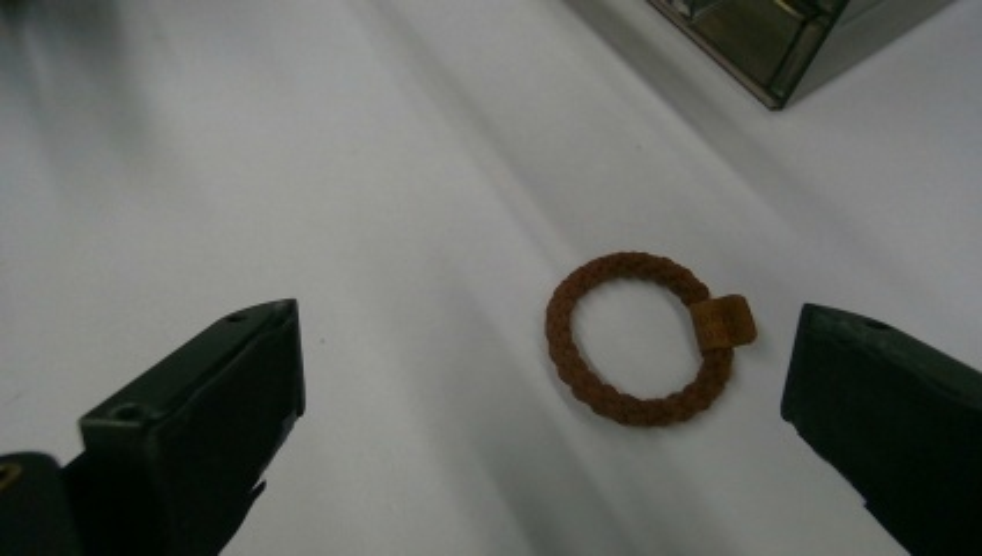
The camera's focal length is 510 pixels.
Q: What would you say the width of the small tan tag is in m? Just the number.
A: 0.015
Q: Please report the distance between the lens and the small tan tag. Measure in m. Just the number.
A: 0.140
